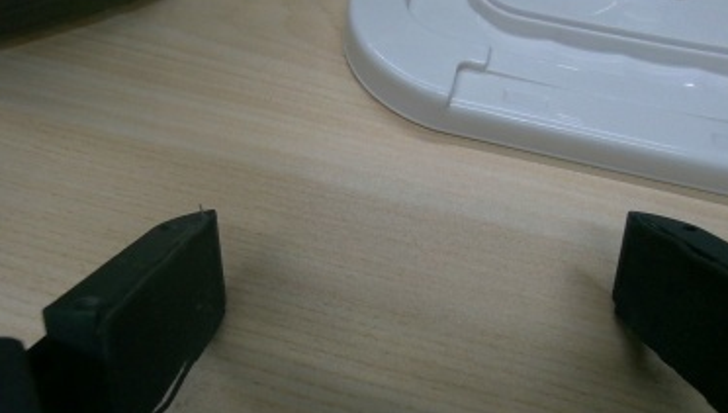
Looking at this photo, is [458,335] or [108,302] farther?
[458,335]

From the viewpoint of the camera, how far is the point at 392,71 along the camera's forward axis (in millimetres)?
116

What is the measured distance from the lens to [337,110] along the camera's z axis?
12.4cm

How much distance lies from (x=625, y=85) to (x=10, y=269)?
0.548ft

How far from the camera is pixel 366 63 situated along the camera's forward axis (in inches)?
4.82

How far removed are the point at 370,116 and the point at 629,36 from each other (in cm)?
8.1

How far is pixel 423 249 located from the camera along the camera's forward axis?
0.342 ft

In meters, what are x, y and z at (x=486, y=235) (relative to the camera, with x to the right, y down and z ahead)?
(0.031, 0.007, 0.105)

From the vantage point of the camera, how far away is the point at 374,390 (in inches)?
3.56

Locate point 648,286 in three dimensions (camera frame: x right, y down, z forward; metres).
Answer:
(0.052, 0.015, 0.075)

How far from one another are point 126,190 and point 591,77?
0.13 metres

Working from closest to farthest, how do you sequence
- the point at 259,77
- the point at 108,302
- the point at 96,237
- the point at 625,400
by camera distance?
1. the point at 108,302
2. the point at 625,400
3. the point at 96,237
4. the point at 259,77

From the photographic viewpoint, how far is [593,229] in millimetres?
105

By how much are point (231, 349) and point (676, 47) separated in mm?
146

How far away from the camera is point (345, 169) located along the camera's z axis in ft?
0.38

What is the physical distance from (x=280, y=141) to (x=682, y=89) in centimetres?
11.7

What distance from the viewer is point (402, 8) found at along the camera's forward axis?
0.12 meters

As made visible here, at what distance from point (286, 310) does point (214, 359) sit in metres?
0.02

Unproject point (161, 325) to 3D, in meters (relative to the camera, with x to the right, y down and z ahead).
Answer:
(-0.029, 0.017, 0.063)

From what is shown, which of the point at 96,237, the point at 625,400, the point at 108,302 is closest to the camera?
the point at 108,302

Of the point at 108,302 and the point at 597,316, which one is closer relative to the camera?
the point at 108,302

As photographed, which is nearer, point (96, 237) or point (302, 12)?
point (96, 237)

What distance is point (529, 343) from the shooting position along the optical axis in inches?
3.67
